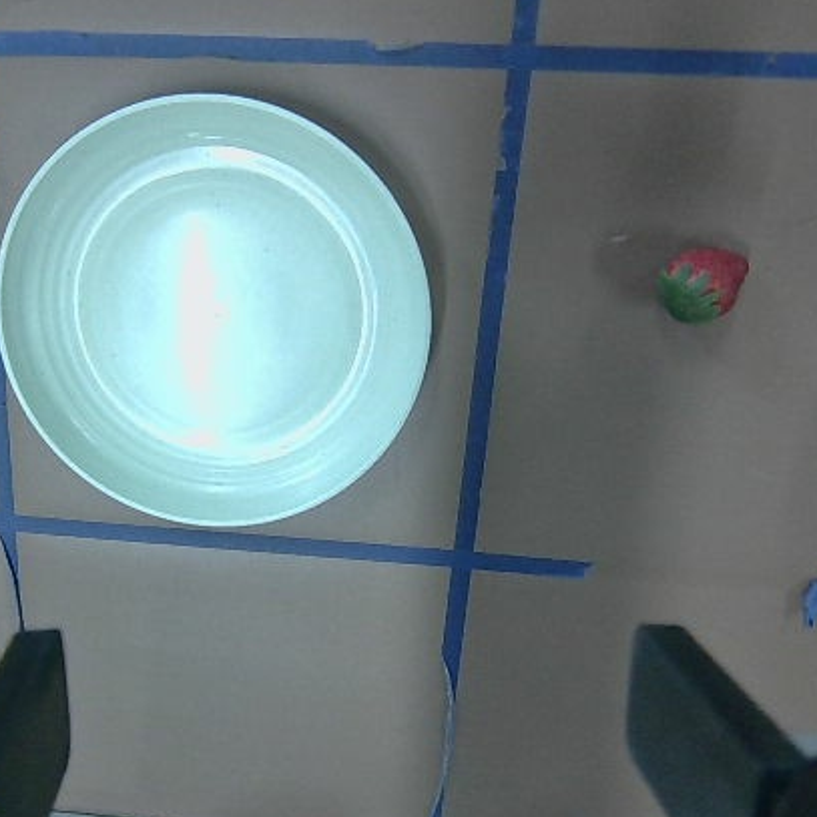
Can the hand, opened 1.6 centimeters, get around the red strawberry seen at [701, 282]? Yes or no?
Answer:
No
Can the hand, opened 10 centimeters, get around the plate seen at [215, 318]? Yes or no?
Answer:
No
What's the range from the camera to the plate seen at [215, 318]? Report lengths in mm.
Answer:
438 millimeters
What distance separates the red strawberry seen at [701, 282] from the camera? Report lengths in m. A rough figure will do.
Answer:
0.39 meters
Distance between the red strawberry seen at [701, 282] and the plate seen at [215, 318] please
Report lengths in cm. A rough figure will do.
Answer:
21 centimeters
